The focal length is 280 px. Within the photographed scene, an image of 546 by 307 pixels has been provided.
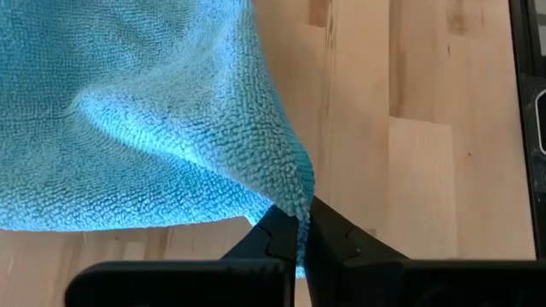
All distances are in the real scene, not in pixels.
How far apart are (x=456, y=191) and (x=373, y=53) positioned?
10.1 cm

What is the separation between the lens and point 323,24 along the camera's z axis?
18.3 cm

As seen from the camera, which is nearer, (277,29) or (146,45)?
(146,45)

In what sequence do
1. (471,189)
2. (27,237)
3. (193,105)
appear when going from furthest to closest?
(471,189), (27,237), (193,105)

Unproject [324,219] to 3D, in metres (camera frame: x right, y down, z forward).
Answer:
(0.014, 0.019, 0.078)

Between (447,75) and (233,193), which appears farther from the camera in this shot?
(447,75)

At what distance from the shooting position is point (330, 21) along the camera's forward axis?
0.604 feet

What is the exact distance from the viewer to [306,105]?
0.554 feet

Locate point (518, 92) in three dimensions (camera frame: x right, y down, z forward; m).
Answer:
(0.169, -0.042, 0.187)

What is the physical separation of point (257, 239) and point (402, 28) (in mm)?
187

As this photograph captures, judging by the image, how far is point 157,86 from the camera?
13.5 centimetres

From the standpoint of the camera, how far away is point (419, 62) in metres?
0.18

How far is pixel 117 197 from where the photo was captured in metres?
0.12

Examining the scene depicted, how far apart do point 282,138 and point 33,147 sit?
0.13 m

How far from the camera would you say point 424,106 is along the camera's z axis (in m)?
0.18

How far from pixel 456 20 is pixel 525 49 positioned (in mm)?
54

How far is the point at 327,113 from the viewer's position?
6.66 inches

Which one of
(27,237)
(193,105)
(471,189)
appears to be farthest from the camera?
(471,189)

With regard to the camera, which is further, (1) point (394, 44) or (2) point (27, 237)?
(1) point (394, 44)

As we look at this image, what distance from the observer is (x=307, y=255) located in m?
0.09

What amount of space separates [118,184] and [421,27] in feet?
0.69

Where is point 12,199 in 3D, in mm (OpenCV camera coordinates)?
(-114, 20, 121)
